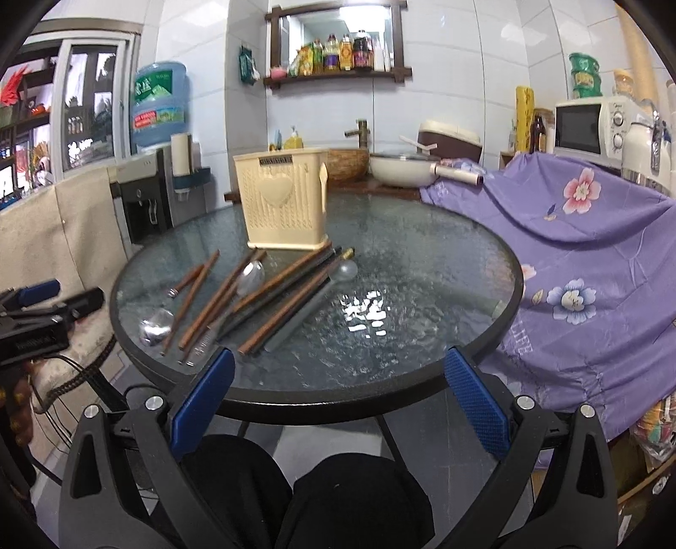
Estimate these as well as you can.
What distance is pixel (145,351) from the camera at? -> 0.200 meters.
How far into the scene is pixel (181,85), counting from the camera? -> 0.758 meters.
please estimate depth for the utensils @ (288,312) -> 0.261 meters.
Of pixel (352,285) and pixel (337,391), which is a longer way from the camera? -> Pixel (352,285).
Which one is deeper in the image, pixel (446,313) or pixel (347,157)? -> Pixel (347,157).
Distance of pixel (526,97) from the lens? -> 0.767 meters.
